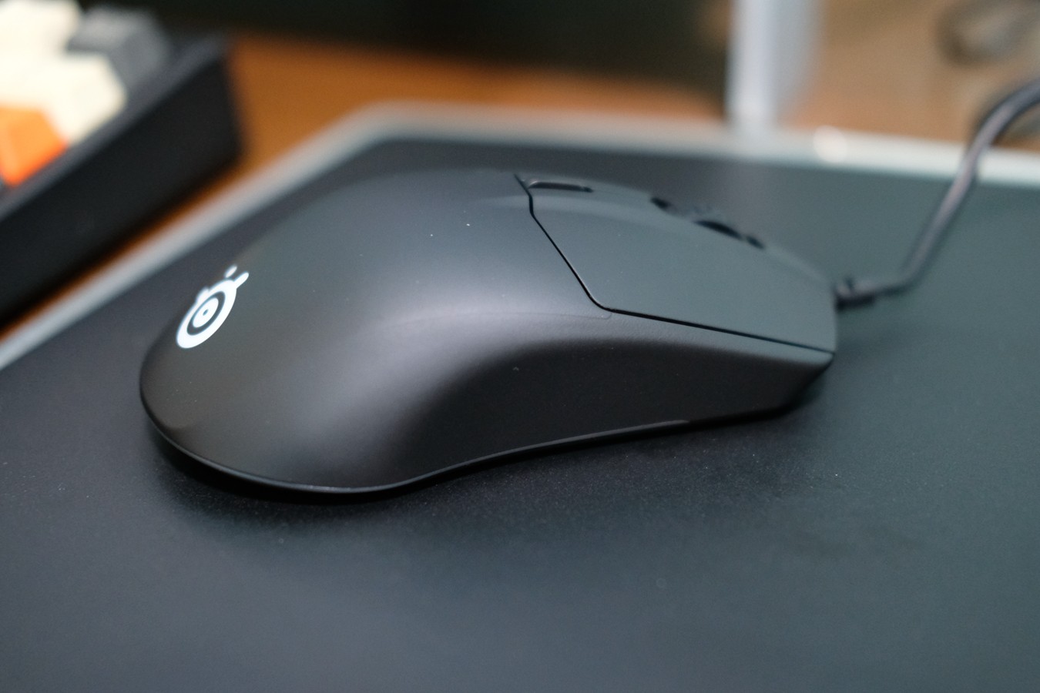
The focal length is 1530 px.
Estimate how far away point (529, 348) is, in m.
0.249
